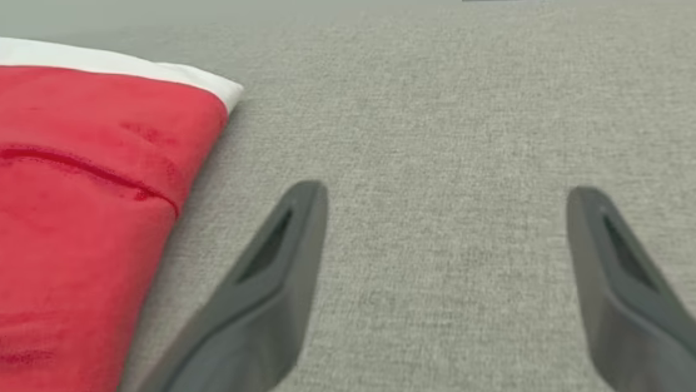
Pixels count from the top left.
In this image, the depth of pixel (102, 323) is roughly 18.9 cm.
The camera sees pixel (483, 330) at a depth of 17.5 cm.
The difference in camera distance, pixel (220, 219) minus pixel (303, 211), is 14.2 cm.
Between pixel (220, 219) and pixel (303, 211), the distance is 14.8 cm.
Out of pixel (398, 172) and pixel (641, 382), closest to the camera is pixel (641, 382).
